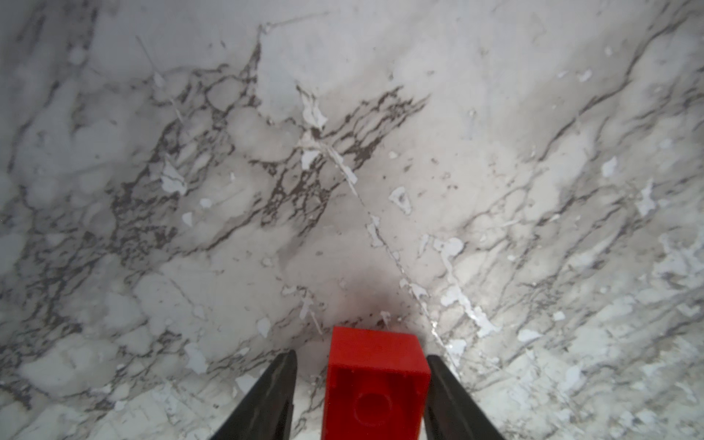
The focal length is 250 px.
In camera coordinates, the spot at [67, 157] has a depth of 3.4 inches.
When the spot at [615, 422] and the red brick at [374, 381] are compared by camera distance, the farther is the spot at [615, 422].
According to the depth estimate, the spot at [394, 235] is 3.7 inches from the camera.
